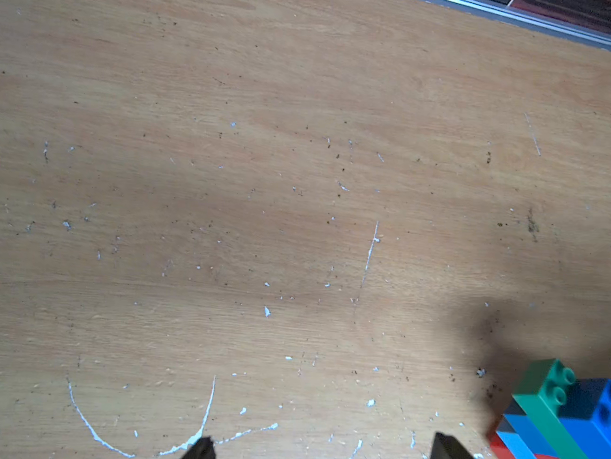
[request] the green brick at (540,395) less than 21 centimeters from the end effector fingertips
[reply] Yes.
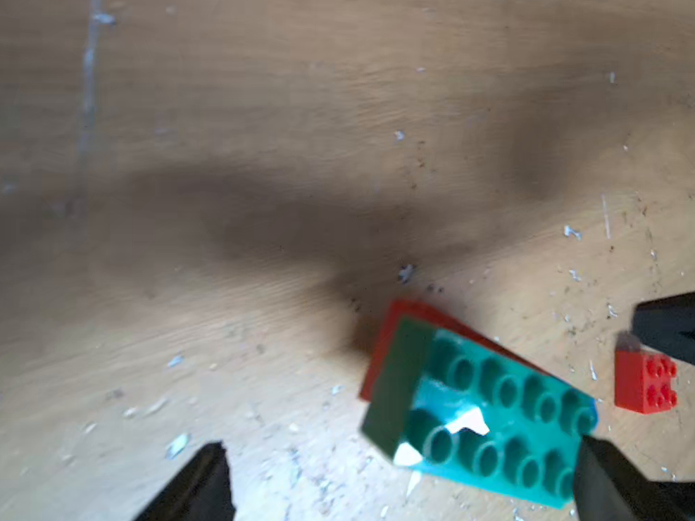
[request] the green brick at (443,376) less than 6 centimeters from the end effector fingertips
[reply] Yes.
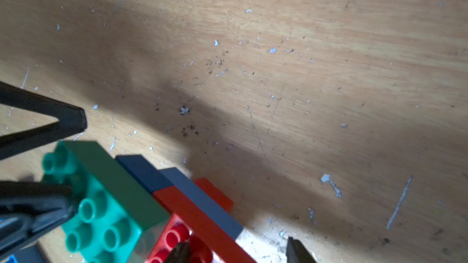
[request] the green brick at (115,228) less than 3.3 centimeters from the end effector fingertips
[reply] No.
